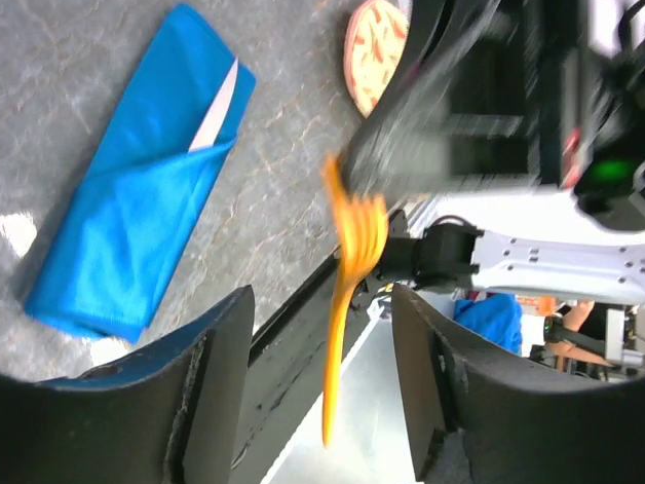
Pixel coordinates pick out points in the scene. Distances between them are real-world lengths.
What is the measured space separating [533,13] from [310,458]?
487mm

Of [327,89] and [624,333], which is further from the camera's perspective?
[624,333]

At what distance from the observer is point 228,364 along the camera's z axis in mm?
110

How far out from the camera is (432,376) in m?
0.093

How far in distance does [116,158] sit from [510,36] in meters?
0.248

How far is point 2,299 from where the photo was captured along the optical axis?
0.781 feet

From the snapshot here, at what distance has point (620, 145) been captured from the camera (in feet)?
0.771

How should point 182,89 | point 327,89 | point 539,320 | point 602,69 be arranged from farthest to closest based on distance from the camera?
point 539,320 > point 327,89 > point 182,89 > point 602,69

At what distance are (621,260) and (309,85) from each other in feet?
1.291

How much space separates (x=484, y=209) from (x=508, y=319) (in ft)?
0.839

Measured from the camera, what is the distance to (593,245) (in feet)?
1.453

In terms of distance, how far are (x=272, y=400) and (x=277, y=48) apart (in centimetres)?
37.1

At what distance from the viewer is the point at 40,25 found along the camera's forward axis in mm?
251

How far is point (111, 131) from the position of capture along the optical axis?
0.909 ft

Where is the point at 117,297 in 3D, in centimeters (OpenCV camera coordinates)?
(-13.4, 3.6, 26.3)

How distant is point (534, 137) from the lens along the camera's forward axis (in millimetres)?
152

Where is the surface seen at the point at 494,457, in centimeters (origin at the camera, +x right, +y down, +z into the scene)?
(2.7, 3.3, 6.1)

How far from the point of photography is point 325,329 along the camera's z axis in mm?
497

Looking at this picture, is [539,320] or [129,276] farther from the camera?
[539,320]

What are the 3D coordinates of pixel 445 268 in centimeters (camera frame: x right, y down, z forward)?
(15.2, 3.3, 49.6)

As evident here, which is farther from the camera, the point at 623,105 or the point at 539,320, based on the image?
the point at 539,320

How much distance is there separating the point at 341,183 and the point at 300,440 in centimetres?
42.0

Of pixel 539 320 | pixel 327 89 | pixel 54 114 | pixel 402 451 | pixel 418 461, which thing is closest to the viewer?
pixel 418 461
